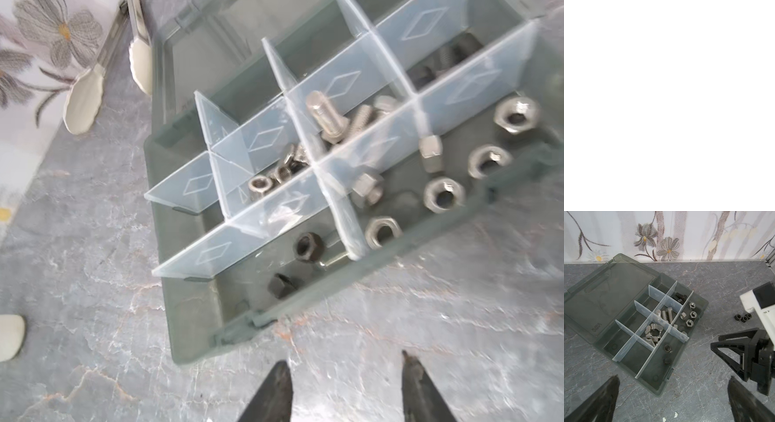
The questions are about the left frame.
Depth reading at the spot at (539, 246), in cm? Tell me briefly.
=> Roughly 15.4 cm.
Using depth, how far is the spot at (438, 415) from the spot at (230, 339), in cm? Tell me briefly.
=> About 16.7 cm, straight-line.
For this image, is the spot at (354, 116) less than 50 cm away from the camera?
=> Yes
